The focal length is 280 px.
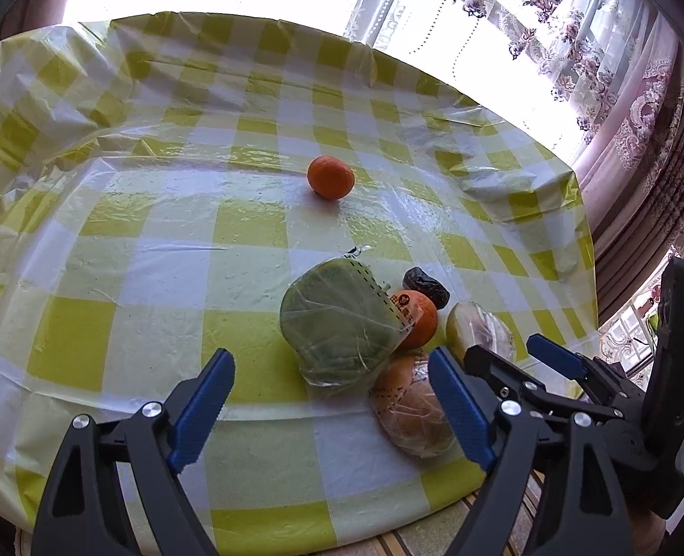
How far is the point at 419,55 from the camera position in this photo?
46.5 centimetres

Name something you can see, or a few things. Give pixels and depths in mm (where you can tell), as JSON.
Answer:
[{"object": "wrapped orange-brown fruit", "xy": [408, 413], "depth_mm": 129}, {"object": "label", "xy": [403, 300]}, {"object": "green wrapped fruit", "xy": [340, 324], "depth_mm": 136}, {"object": "table", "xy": [119, 270], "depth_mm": 139}, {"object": "lone orange", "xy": [331, 177], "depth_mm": 245}]

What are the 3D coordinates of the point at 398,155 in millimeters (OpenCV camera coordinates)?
(96, -202, 427)

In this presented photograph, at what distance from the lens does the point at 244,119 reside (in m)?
0.34

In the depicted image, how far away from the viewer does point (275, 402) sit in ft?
0.43

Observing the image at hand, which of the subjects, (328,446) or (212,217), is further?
(212,217)

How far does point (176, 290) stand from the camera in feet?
0.49

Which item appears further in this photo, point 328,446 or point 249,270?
point 249,270

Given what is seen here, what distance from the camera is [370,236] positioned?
0.25m

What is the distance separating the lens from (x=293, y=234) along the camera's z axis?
21.7cm

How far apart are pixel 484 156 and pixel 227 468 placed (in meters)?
0.58

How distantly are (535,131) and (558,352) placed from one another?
0.89 metres

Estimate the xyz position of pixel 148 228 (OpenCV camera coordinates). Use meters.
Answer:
(-0.142, -0.037, 0.169)

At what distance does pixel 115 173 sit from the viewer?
7.38 inches

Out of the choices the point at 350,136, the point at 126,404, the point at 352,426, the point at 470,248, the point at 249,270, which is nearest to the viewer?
the point at 126,404

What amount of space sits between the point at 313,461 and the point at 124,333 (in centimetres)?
12.3

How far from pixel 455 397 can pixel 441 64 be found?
2.331 feet

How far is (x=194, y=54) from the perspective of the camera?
1.004 feet
